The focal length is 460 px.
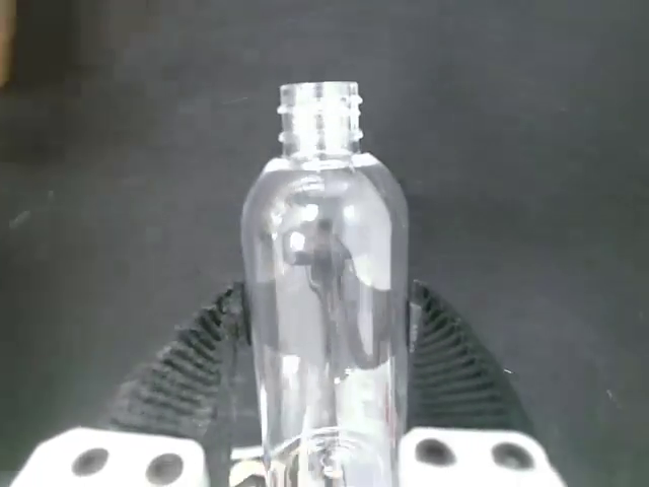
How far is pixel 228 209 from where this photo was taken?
0.18 metres

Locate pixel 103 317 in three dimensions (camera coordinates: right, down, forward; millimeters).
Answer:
(-94, 34, 201)

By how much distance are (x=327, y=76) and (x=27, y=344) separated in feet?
0.58

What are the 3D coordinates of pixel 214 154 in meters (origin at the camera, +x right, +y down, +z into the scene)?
(-0.041, -0.033, 0.180)

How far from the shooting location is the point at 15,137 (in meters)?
0.18

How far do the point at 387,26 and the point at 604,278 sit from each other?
0.426 feet

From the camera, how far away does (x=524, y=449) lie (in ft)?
0.25

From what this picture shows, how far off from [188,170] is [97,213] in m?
0.04

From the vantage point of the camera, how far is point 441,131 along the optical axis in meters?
0.17

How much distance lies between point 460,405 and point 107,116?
16.2 centimetres

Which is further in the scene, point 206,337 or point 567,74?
point 567,74

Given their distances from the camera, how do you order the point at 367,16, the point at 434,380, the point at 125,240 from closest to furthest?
1. the point at 434,380
2. the point at 367,16
3. the point at 125,240

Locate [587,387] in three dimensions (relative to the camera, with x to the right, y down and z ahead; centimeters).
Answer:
(11.5, 6.4, 19.8)

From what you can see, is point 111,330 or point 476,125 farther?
point 111,330

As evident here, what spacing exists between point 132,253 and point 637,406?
0.23m

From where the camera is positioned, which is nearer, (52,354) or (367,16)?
(367,16)

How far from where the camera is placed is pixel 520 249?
184 millimetres

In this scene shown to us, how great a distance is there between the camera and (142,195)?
186mm

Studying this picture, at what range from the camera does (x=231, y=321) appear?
0.12 meters

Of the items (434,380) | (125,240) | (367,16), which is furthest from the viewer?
(125,240)

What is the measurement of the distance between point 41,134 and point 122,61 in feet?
0.15

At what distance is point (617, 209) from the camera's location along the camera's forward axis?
0.583ft

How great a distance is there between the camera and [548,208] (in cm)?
17.9
